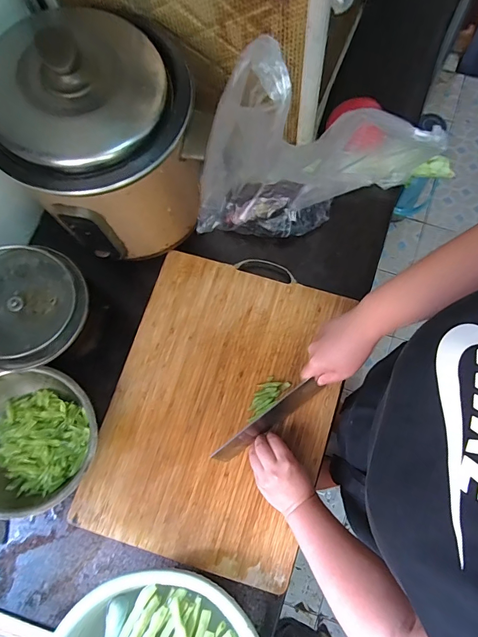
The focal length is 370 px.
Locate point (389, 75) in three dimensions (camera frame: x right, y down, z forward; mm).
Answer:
(483, -751, 1247)

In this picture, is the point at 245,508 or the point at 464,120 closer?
the point at 245,508

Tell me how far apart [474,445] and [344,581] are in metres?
0.220

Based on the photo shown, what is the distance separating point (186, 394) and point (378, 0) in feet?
3.684

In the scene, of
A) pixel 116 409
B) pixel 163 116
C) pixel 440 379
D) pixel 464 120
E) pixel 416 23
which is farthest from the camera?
pixel 464 120

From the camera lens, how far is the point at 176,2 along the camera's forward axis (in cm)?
51.6

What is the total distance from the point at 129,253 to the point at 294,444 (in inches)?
15.27

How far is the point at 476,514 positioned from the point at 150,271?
2.079 feet

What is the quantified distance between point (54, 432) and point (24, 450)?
0.045 meters

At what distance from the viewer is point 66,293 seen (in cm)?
55.7

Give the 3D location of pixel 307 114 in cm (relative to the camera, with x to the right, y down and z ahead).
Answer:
(10.5, -29.4, 58.6)

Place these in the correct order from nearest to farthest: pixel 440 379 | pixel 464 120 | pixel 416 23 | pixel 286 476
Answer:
pixel 440 379
pixel 286 476
pixel 416 23
pixel 464 120

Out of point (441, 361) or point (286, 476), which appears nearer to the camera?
point (441, 361)

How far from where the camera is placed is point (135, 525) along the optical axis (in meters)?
0.505

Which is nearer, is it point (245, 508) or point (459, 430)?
point (459, 430)

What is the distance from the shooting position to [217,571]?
474 millimetres

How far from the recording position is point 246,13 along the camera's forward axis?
1.618ft

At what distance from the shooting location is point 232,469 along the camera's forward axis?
522 millimetres

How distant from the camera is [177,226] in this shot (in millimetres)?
597

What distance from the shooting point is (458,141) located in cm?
157.0

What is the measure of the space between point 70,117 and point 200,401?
386 millimetres

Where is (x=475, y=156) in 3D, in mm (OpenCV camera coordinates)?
(987, -655, 1558)

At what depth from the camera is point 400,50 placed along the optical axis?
3.835 feet
